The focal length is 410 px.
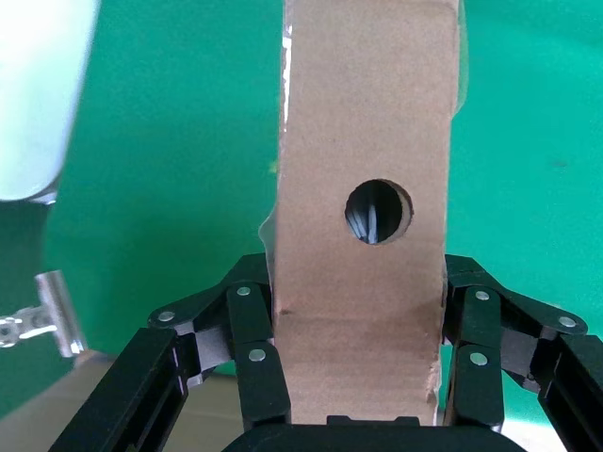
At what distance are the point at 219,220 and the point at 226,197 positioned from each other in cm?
2.4

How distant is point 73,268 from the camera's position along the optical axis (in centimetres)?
40.0

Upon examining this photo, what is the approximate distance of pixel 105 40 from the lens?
0.405 m

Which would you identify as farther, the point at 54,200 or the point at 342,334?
the point at 54,200

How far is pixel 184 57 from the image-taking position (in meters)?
0.400

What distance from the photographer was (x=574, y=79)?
40.3 centimetres

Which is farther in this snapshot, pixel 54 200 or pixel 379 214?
pixel 54 200

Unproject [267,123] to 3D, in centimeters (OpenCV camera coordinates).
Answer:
(-3.2, -9.8, 39.8)

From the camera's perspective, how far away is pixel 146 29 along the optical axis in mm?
404

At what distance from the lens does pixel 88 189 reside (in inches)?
15.75

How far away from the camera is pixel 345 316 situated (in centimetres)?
11.9

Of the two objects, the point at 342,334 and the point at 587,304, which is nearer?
the point at 342,334

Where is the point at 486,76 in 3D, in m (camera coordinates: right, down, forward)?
(0.187, -0.151, 0.403)

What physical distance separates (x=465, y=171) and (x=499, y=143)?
46 mm

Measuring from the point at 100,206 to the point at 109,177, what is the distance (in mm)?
29

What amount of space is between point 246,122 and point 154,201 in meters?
0.114

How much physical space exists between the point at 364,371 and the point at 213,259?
0.298 metres

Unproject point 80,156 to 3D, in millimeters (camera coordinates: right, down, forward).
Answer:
(-207, -65, 401)

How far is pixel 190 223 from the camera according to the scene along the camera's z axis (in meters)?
0.398

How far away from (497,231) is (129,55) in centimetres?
39.9

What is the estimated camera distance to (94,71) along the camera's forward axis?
40.4 cm
